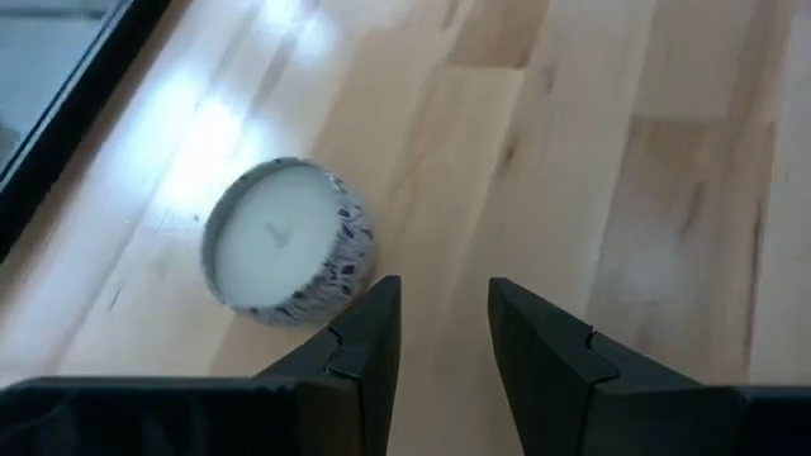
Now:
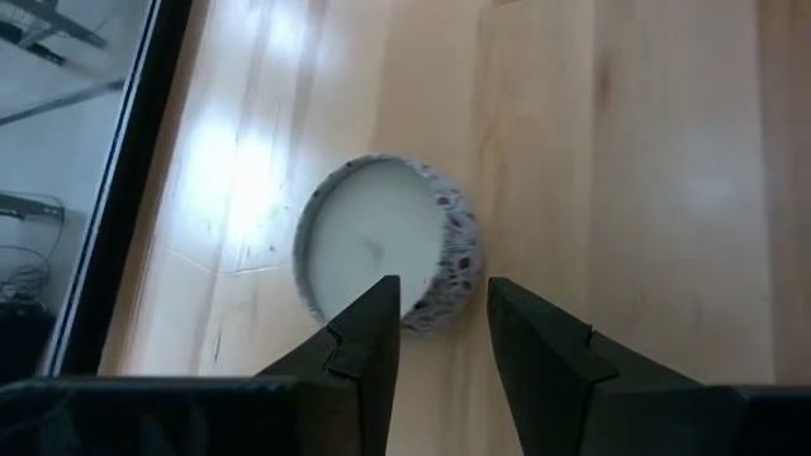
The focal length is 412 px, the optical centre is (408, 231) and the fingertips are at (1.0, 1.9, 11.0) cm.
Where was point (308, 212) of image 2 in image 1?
[232, 192]
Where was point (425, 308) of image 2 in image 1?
[301, 298]
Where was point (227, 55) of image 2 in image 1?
[212, 26]
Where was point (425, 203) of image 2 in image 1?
[328, 210]
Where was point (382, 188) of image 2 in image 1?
[298, 188]
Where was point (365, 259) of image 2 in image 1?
[268, 245]
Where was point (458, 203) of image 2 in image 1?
[357, 218]
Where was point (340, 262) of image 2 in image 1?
[249, 243]
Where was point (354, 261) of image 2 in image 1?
[258, 245]
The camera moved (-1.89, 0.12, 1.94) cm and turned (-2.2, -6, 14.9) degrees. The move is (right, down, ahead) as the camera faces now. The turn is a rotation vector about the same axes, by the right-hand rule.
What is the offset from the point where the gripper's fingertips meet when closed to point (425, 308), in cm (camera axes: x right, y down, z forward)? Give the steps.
Match in image 1: (301, 298)
Lens distortion: small
Without the rotation = (301, 298) rotated by (2.2, 6, -14.9) degrees = (364, 300)
Parallax in x = 364 - 425 = -61 px
Pixels from centre = 364 - 408 = -44 px
Depth = (focal length * move right - pixels from centre * move ahead) / parallax = (412 * (-1.89) - (-44) * 1.94) / (-61) = (-778.68 - (-85.36)) / (-61) = -693.32 / (-61) = 11.4 cm
Right of the camera = (x - centre x) * depth / focal length = (425 - 408) * 11.4 / 412 = 0.5 cm
Down from the camera = (y - centre y) * depth / focal length = (308 - 231) * 11.4 / 412 = 2.1 cm
Offset = (right, down, depth) - fingertips = (0.5, 2.1, 11.4) - (1.0, 1.9, 11.0) = (-0.5, 0.2, 0.4) cm
Between the fingers? yes
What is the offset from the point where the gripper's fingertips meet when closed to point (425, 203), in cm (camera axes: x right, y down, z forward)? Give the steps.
Match in image 1: (328, 210)
Lens distortion: small
Without the rotation = (328, 210) rotated by (2.2, 6, -14.9) degrees = (367, 210)
Parallax in x = 367 - 425 = -58 px
Pixels from centre = 367 - 408 = -41 px
Depth = (focal length * move right - pixels from centre * move ahead) / parallax = (412 * (-1.89) - (-41) * 1.94) / (-58) = (-778.68 - (-79.54)) / (-58) = -699.14 / (-58) = 12.1 cm
Right of the camera = (x - centre x) * depth / focal length = (425 - 408) * 12.1 / 412 = 0.5 cm
Down from the camera = (y - centre y) * depth / focal length = (203 - 231) * 12.1 / 412 = -0.8 cm
Offset = (right, down, depth) - fingertips = (0.5, -0.8, 12.1) - (1.0, 1.9, 11.0) = (-0.5, -2.7, 1.1) cm
Between the fingers? no
